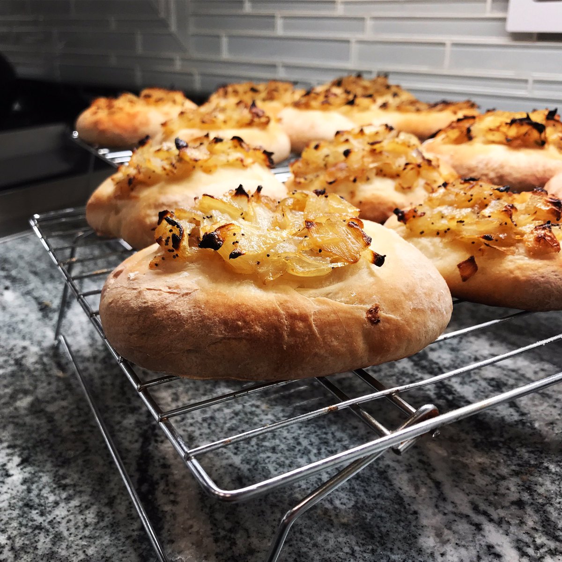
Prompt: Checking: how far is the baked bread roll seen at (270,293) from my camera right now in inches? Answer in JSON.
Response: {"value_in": 11.0}

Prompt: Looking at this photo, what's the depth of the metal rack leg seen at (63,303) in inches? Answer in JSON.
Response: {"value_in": 15.3}

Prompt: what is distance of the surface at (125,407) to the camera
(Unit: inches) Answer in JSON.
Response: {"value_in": 13.7}

